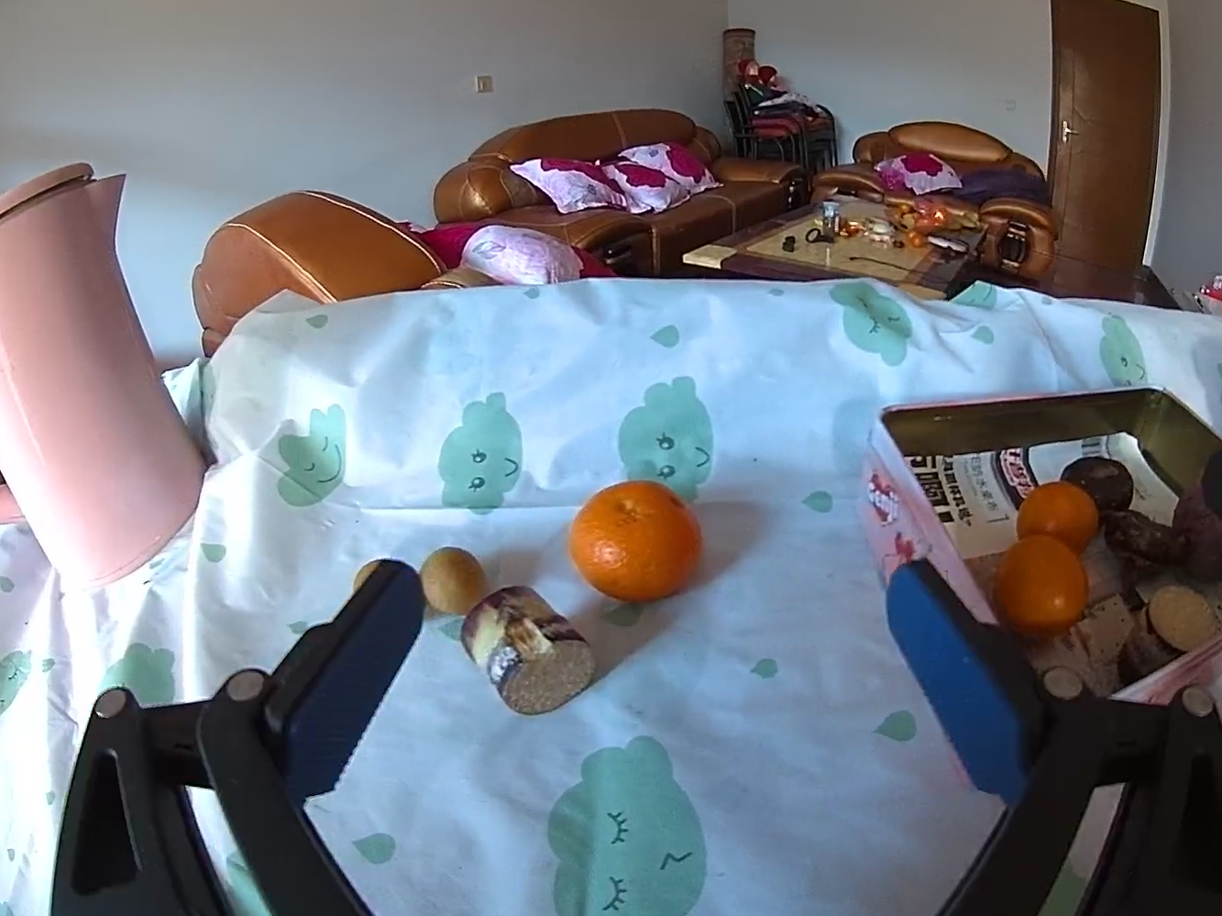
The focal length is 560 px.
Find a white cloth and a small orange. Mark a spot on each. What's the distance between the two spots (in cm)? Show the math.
White cloth: at (753, 794), depth ≈ 13.1 cm
Small orange: at (635, 541), depth ≈ 18.8 cm
Gap across the image ≈ 7.4 cm
Depth gap = 18.8 − 13.1 = 5.7 cm
Total distance = √(gap across the image² + depth gap²) = √(7.4² + 5.7²) = 9.3 cm
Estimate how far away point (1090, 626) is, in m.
0.156
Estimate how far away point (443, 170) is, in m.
2.394
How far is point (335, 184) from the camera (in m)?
1.974
